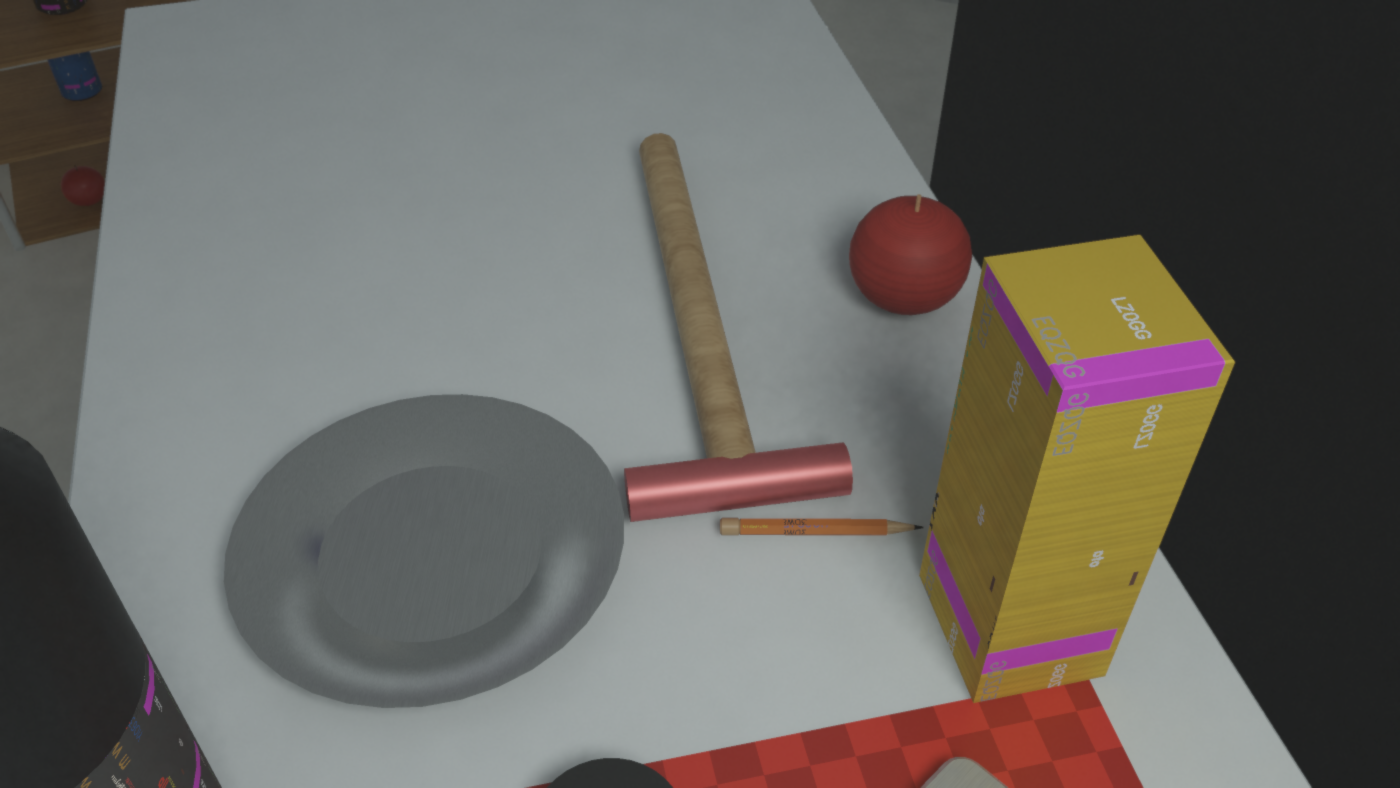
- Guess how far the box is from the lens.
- Relative to the camera, the box sits at a depth of 0.453 metres.
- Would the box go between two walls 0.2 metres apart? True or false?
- True
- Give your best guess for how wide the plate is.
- The span of the plate from edge to edge is 0.185 metres.
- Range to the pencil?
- Judging by eye, the pencil is 0.625 metres from the camera.
